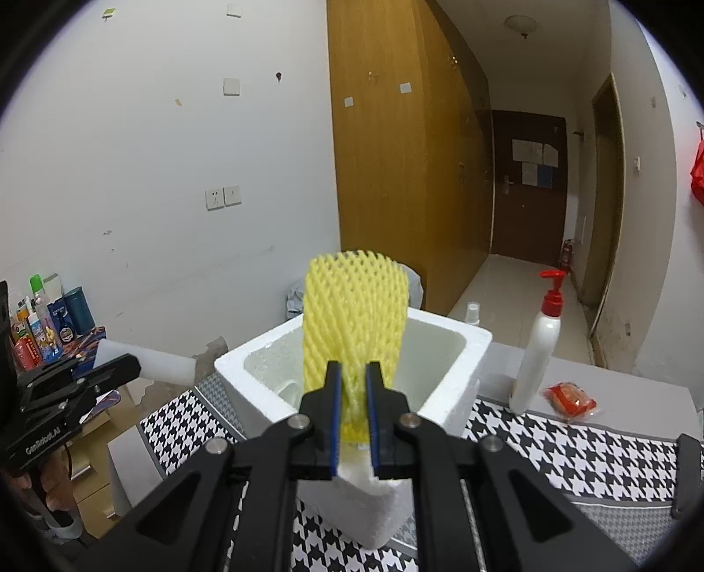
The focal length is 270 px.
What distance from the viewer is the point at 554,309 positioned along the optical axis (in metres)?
0.249

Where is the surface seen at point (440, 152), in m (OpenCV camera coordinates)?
(0.494, -0.829, 1.302)

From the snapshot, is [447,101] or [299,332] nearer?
[299,332]

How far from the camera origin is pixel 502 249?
10.840 ft

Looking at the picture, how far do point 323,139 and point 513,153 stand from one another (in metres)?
2.798

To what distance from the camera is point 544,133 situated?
2269 millimetres

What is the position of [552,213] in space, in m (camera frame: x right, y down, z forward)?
(2.606, -1.117, 2.663)

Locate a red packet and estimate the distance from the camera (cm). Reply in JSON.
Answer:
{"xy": [570, 401], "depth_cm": 27.0}

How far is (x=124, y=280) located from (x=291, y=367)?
927 mm

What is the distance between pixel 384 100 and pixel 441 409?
1502 millimetres

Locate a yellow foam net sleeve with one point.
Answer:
(354, 317)

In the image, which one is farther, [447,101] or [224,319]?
[447,101]

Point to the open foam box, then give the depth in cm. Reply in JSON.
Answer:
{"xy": [440, 396], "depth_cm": 15.8}

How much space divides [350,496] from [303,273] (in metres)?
1.440

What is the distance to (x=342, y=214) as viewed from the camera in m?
1.612

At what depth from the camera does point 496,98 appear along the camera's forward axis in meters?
2.442

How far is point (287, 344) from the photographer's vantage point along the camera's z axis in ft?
0.797

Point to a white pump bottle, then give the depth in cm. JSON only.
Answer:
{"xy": [539, 347], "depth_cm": 25.8}

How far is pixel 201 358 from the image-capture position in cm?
107.2

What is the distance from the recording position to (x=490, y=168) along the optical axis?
2748 millimetres

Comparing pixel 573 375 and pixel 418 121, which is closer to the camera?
pixel 573 375
